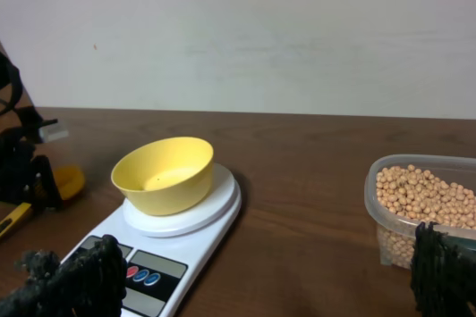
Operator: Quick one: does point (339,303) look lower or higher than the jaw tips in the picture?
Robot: In the picture, point (339,303) appears lower than the jaw tips.
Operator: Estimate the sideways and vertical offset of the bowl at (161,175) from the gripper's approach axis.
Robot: The sideways and vertical offset from the gripper's axis to the bowl at (161,175) is 0.13 meters to the left and 0.11 meters down.
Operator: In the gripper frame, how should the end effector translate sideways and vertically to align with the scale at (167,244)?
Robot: The in-plane displacement from the gripper axis to the scale at (167,244) amounts to 0.10 meters to the left and 0.14 meters down.
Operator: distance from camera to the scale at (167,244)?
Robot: The scale at (167,244) sits about 0.31 meters away.
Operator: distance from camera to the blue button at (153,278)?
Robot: The blue button at (153,278) sits about 0.27 meters away.
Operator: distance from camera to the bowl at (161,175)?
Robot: The bowl at (161,175) sits about 0.38 meters away.
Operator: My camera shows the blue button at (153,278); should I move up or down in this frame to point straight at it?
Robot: Down, in the camera frame.
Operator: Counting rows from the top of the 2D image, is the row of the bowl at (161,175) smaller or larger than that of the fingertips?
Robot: The row number is smaller for the bowl at (161,175).
